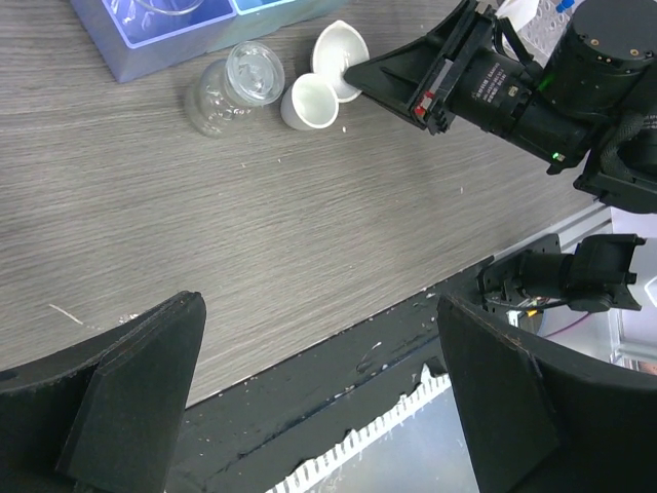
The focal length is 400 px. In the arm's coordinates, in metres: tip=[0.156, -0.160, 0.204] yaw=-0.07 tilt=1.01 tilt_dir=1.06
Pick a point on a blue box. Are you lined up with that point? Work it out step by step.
Blue box: at (130, 61)
Where the gripper would land if lowered straight down: (181, 271)
Error right in the picture ≈ -0.043 m
Error up in the picture ≈ 0.132 m
Picture right, in the arm's axes = (cos(yaw), sin(yaw)) = (cos(-0.07), sin(-0.07)) = (0.998, -0.070)
Picture up, in the arm's axes = (-sin(yaw), cos(yaw)) = (0.070, 0.998)
Move = error right * picture right + error up * picture up = -0.043 * (0.998, -0.070) + 0.132 * (0.070, 0.998) = (-0.034, 0.135) m
Goal = tip + move = (0.156, -0.160) + (-0.034, 0.135) = (0.122, -0.025) m
Distance to move = sqrt((-0.034)^2 + 0.135^2) = 0.139 m
Lined up (within 0.02 m)? 0.139 >= 0.02, so no
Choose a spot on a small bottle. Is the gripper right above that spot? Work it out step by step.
Small bottle: at (242, 82)
Where the gripper would land if lowered straight down: (181, 271)
Error right in the picture ≈ 0.013 m
Error up in the picture ≈ 0.118 m
Picture right, in the arm's axes = (cos(yaw), sin(yaw)) = (cos(-0.07), sin(-0.07)) = (0.998, -0.070)
Picture up, in the arm's axes = (-sin(yaw), cos(yaw)) = (0.070, 0.998)
Move = error right * picture right + error up * picture up = 0.013 * (0.998, -0.070) + 0.118 * (0.070, 0.998) = (0.021, 0.117) m
Goal = tip + move = (0.156, -0.160) + (0.021, 0.117) = (0.177, -0.043) m
Distance to move = sqrt(0.021^2 + 0.117^2) = 0.119 m
Lined up (within 0.02 m)? 0.119 >= 0.02, so no
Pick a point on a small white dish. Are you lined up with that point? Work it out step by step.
Small white dish: at (341, 48)
Where the gripper would land if lowered straight down: (181, 271)
Error right in the picture ≈ 0.138 m
Error up in the picture ≈ 0.202 m
Picture right, in the arm's axes = (cos(yaw), sin(yaw)) = (cos(-0.07), sin(-0.07)) = (0.998, -0.070)
Picture up, in the arm's axes = (-sin(yaw), cos(yaw)) = (0.070, 0.998)
Move = error right * picture right + error up * picture up = 0.138 * (0.998, -0.070) + 0.202 * (0.070, 0.998) = (0.152, 0.192) m
Goal = tip + move = (0.156, -0.160) + (0.152, 0.192) = (0.308, 0.032) m
Distance to move = sqrt(0.152^2 + 0.192^2) = 0.245 m
Lined up (within 0.02 m)? 0.245 >= 0.02, so no
